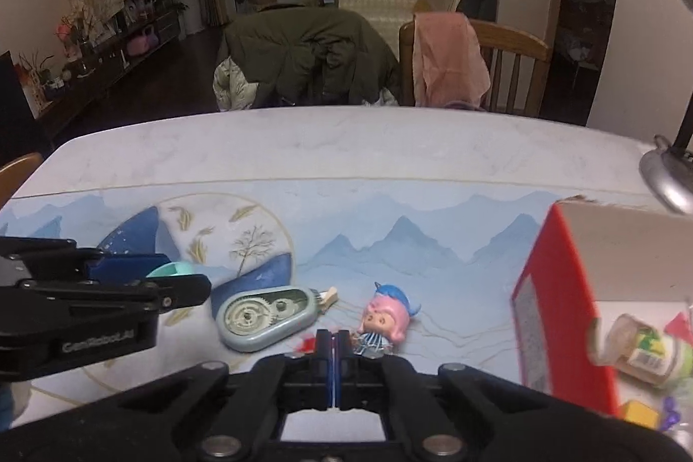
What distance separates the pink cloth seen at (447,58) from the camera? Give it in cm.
Approx. 91.5 cm

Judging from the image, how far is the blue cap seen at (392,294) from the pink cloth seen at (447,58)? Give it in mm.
Approx. 902 mm

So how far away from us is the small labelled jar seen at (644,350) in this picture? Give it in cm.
Approx. 20.3 cm

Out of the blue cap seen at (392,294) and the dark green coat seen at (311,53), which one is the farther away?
The dark green coat

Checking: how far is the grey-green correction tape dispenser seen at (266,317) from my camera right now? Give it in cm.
Approx. 28.5 cm

